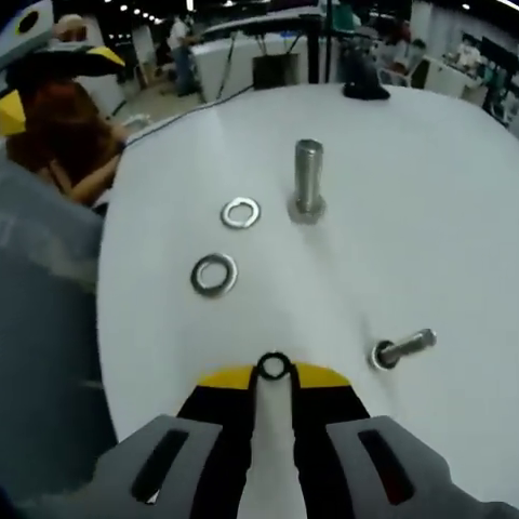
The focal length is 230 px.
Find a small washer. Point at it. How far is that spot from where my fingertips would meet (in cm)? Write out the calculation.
Where the fingertips would meet: pixel (271, 368), depth: about 12.5 cm
Small washer: pixel (234, 224), depth: about 19.1 cm
Ahead = object depth - fingertip depth = 19.1 - 12.5 = 6.6 cm
Right of the fingertips: about -3.0 cm
Down from the fingertips: about -9.5 cm
Straight-line distance = sqrt(ahead^2 + right^2 + down^2) = sqrt(6.6^2 + (-3.0)^2 + (-9.5)^2) = 12.0 cm
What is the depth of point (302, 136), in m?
0.256
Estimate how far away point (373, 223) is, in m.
0.179
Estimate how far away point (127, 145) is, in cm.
31.9
